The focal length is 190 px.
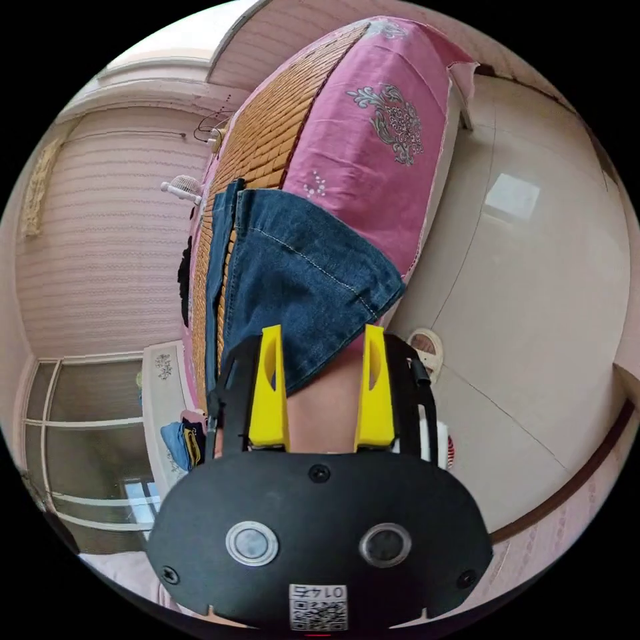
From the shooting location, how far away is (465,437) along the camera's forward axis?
1.530 ft

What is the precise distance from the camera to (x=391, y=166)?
19.5cm

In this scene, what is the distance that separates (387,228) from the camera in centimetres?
26.7

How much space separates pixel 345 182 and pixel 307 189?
4.5 cm

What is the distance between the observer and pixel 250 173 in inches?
11.19

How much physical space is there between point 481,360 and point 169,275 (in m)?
2.602

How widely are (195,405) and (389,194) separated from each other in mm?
1978

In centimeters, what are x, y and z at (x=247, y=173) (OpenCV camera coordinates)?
(-15.8, -32.3, 29.9)

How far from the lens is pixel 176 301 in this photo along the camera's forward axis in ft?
6.015

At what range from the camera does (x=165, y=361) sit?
1.698 meters

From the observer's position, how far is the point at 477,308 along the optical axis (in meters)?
0.461

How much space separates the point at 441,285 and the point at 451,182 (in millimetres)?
391

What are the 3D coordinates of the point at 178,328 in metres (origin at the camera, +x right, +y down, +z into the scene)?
(-1.840, 0.022, 1.992)

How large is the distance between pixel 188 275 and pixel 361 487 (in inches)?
64.64

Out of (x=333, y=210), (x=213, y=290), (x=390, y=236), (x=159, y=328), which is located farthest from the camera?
(x=159, y=328)

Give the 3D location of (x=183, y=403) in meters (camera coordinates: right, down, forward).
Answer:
(-1.328, 0.740, 1.422)

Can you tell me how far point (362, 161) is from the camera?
16.8cm

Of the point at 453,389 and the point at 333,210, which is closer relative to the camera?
the point at 333,210

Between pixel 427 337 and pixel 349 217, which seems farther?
pixel 427 337

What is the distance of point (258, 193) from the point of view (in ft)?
0.701

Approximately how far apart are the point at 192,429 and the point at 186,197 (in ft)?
4.878

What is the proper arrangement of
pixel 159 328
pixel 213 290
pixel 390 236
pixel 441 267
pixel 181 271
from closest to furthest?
pixel 390 236 → pixel 213 290 → pixel 441 267 → pixel 181 271 → pixel 159 328

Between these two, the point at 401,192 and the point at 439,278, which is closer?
the point at 401,192
